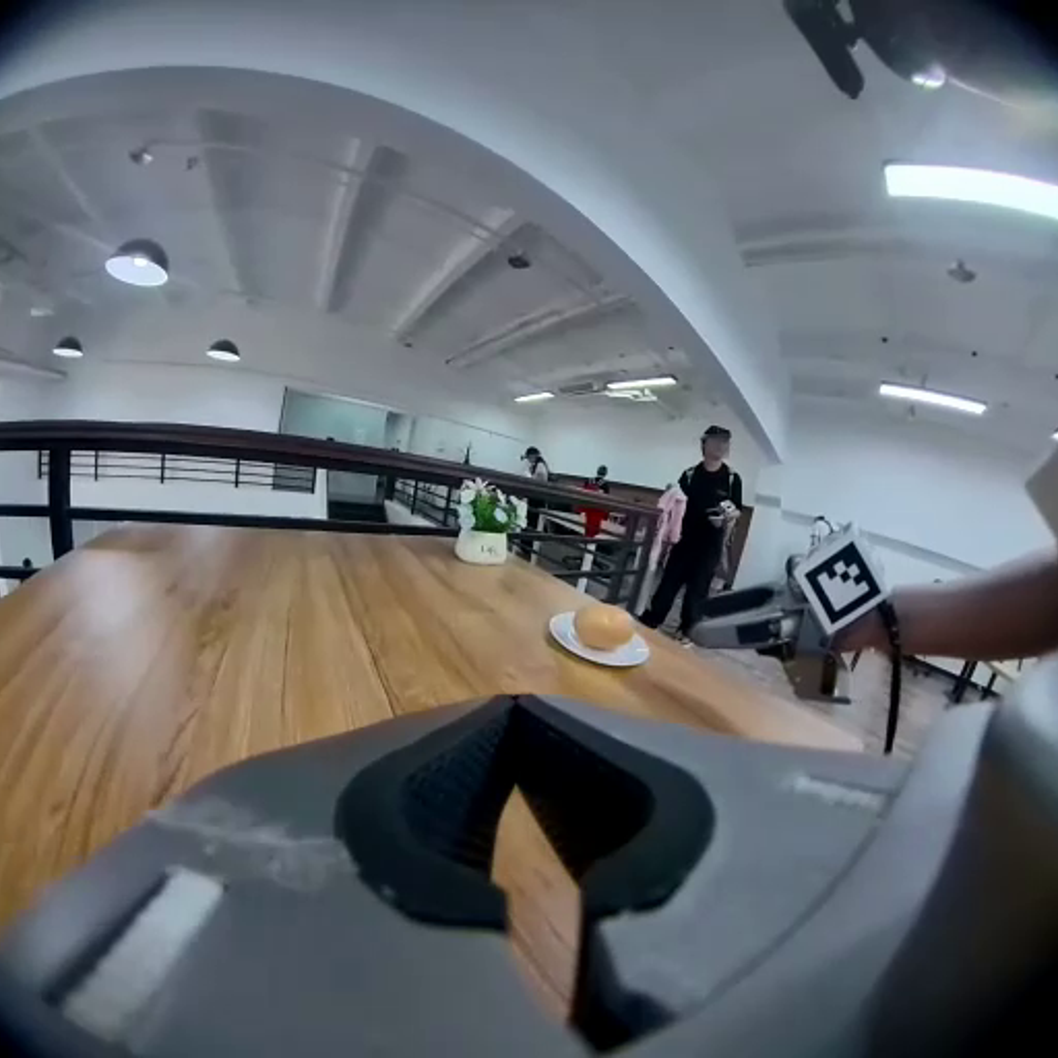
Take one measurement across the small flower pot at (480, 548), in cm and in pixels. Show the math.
Actual size ~ 12.3 cm
Opposite edges: (455, 546), (507, 546)
Size in the image = 507 - 455 = 52 px
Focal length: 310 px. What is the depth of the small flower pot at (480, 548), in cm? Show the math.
Distance = focal length * actual size / size in the image = 310 * 12.3 / 52 = 73.3 cm
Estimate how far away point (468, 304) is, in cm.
392.7
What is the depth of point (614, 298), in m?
2.843
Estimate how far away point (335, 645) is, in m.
0.315
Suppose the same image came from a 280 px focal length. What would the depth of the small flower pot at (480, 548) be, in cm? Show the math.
Distance = focal length * actual size / size in the image = 280 * 12.3 / 52 = 66.2 cm
